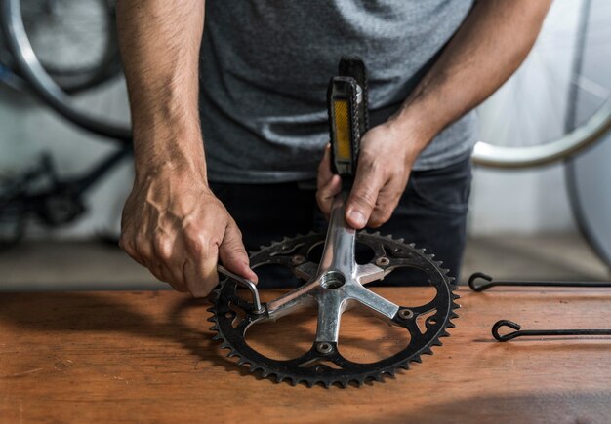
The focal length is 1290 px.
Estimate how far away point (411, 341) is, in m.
1.044
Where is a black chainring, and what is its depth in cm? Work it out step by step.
Position in the image: (334, 357)
Endpoints: (211, 327), (457, 304)
Size in pixels = √((457 - 211)² + (327 - 304)²) = 247 px
Actual size ≈ 20.5 cm
Distance from the camera = focal length × actual size / size in pixels = 1290 × 20.5 / 247 = 107.1 cm
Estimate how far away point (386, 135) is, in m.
1.172
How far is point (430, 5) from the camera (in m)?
1.256
